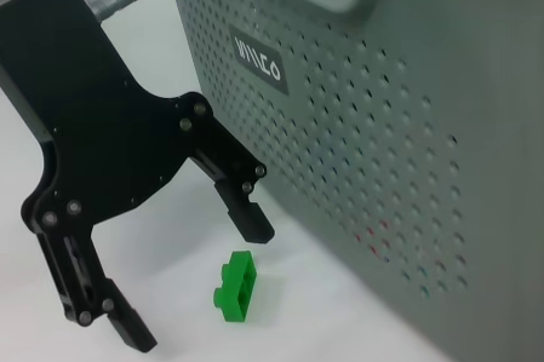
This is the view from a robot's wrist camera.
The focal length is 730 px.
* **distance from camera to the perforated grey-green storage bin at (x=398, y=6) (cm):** 21.8
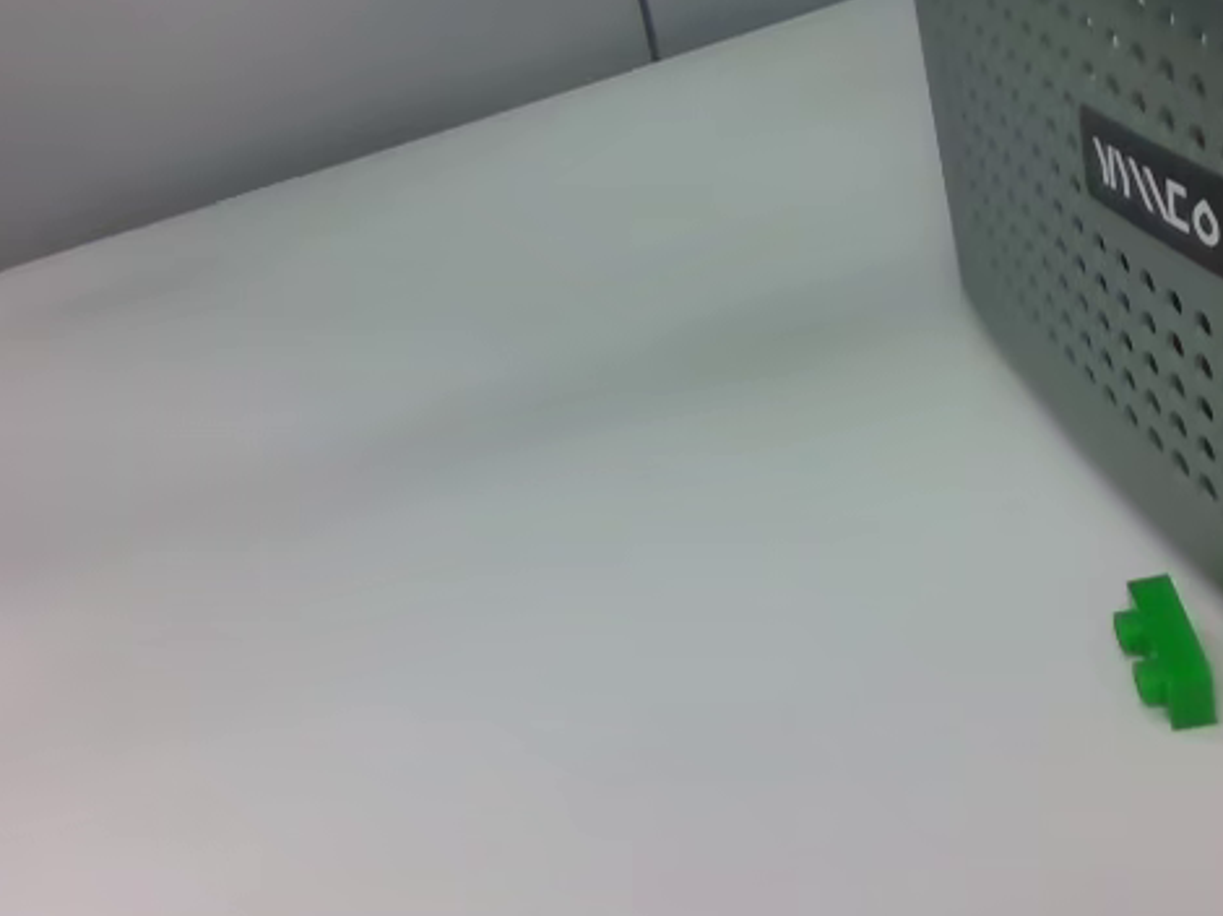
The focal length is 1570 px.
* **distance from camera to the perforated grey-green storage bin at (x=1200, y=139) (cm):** 28.9
